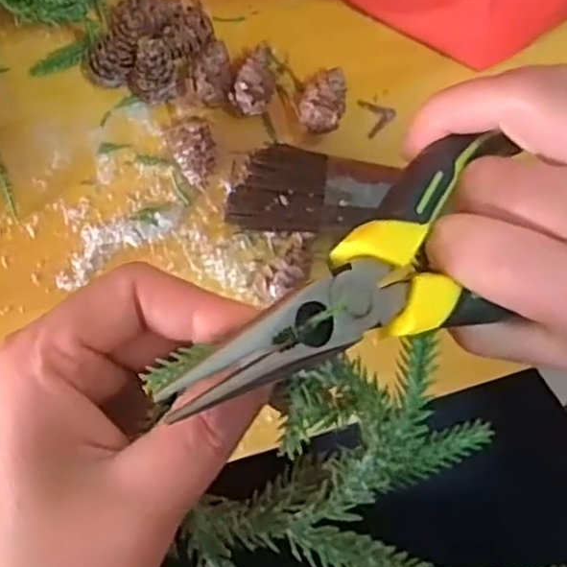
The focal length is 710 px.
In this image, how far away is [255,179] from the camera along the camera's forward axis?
34.3cm

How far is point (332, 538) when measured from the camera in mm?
208

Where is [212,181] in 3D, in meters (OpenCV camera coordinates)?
(-0.037, -0.052, 0.360)

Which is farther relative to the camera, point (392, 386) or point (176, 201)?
point (176, 201)

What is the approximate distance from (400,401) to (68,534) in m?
0.092

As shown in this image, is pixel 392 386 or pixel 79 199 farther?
pixel 79 199

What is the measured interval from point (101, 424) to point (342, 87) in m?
0.236

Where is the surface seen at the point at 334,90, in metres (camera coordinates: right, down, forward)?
(0.024, -0.098, 0.358)

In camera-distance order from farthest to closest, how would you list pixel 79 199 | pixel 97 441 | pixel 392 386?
pixel 79 199
pixel 392 386
pixel 97 441

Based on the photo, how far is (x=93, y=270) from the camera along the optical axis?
346 mm

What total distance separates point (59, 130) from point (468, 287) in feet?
0.772

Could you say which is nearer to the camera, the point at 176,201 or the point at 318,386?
the point at 318,386

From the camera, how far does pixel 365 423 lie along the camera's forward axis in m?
0.198

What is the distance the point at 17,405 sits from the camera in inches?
6.83

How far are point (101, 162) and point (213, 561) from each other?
0.213 metres

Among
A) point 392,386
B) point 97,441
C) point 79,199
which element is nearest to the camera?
point 97,441

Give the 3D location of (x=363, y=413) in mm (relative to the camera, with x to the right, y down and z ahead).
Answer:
(19, 32, 197)

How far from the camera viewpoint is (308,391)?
189 millimetres

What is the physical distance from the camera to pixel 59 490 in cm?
17.4

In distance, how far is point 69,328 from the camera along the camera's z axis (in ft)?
0.582

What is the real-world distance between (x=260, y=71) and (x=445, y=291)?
0.191m

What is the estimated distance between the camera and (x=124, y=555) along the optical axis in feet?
0.571

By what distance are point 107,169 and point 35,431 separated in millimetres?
203
